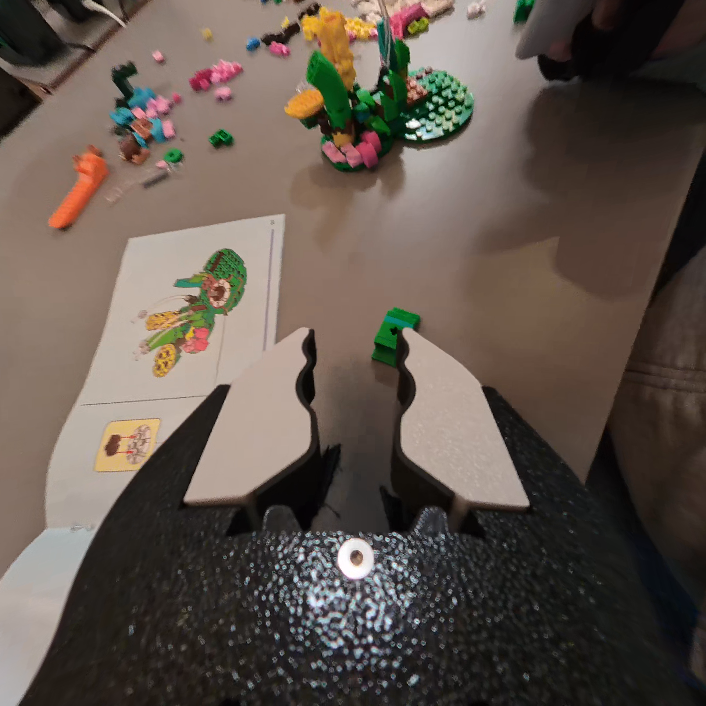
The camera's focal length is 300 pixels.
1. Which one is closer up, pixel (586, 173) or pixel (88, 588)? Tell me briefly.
pixel (88, 588)
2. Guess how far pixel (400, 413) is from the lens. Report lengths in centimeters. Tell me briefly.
Roughly 15.0 centimetres from the viewpoint.
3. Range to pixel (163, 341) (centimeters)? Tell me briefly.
About 19.1 centimetres from the camera.
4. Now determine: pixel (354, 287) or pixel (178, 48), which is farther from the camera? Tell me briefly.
Pixel (178, 48) is further away.
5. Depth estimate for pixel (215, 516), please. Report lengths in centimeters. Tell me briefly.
Around 5.9 centimetres.
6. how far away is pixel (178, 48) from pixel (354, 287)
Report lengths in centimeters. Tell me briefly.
It comes to 36.5 centimetres.
